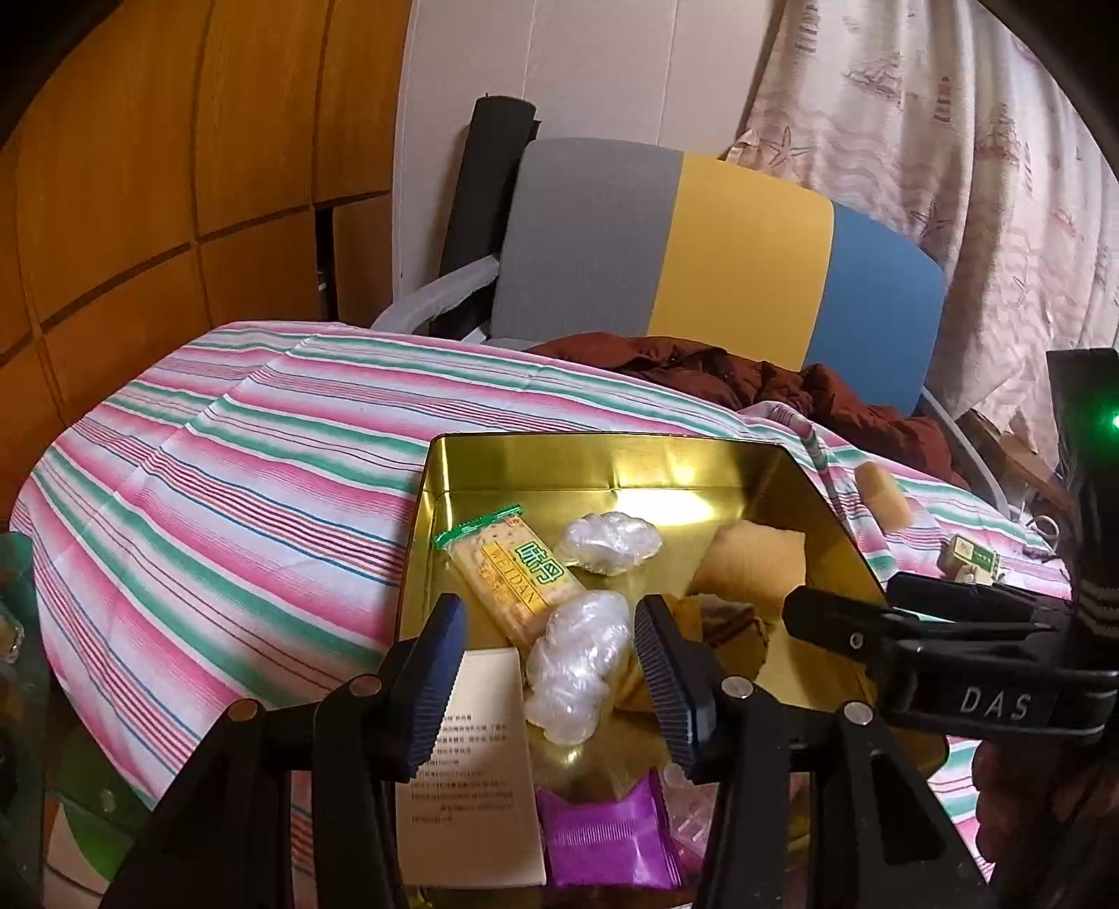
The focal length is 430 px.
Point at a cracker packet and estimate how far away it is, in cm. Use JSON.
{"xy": [515, 574], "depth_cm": 23.9}
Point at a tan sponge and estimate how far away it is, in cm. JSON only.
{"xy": [756, 563], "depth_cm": 24.3}
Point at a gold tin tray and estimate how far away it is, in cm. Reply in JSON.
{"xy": [616, 462], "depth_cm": 31.6}
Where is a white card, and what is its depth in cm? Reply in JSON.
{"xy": [469, 763], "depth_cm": 13.0}
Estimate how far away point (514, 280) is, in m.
0.950
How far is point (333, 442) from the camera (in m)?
0.348
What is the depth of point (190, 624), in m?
0.197
